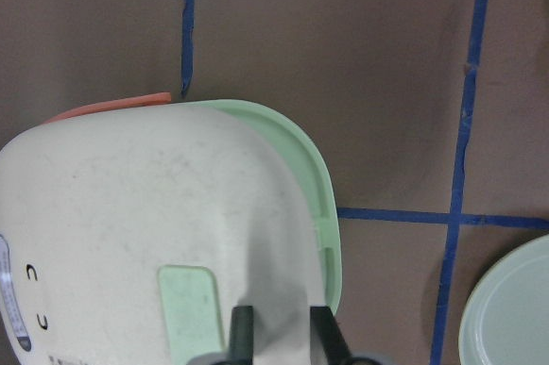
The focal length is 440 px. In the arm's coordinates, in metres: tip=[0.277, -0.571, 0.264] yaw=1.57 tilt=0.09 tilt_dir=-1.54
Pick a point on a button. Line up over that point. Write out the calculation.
Button: pixel (190, 303)
Going straight down, the gripper lands at: (281, 336)
Offset right in the picture ≈ -0.036 m
Offset up in the picture ≈ 0.008 m
Picture right, in the arm's axes = (cos(yaw), sin(yaw)) = (cos(1.57), sin(1.57)) = (0.001, 1.000)
Picture up, in the arm's axes = (-sin(yaw), cos(yaw)) = (-1.000, 0.001)
Move = offset right × picture right + offset up × picture up = -0.036 × (0.001, 1.000) + 0.008 × (-1.000, 0.001) = (-0.008, -0.036) m
Target = tip + move = (0.277, -0.571) + (-0.008, -0.036) = (0.269, -0.607) m
Length of the move = √((-0.008)² + (-0.036)²) = 0.037 m
Lined up to begin with (within 0.02 m)? 0.037 ≥ 0.02, so no
